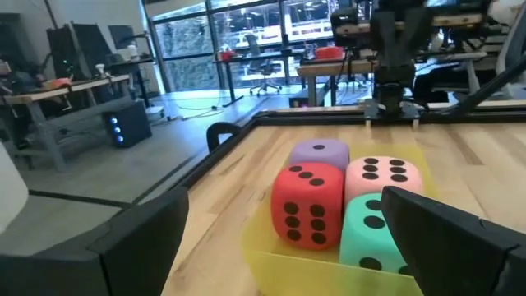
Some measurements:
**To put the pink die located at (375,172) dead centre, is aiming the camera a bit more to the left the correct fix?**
No

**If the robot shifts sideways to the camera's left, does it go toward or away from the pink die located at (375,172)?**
Away from

